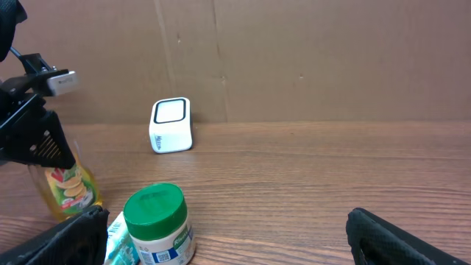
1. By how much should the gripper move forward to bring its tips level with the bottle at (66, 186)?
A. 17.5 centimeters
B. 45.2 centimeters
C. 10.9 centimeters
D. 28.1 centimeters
A
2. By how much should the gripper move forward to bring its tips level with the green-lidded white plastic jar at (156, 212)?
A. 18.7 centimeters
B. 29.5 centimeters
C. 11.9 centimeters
C
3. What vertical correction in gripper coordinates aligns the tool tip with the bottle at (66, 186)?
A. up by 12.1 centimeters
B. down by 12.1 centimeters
B
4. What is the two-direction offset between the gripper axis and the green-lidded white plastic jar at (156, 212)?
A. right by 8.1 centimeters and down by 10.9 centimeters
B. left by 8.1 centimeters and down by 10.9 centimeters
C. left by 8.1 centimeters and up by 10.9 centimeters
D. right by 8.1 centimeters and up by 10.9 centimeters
B
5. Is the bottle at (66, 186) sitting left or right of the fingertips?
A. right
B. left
B
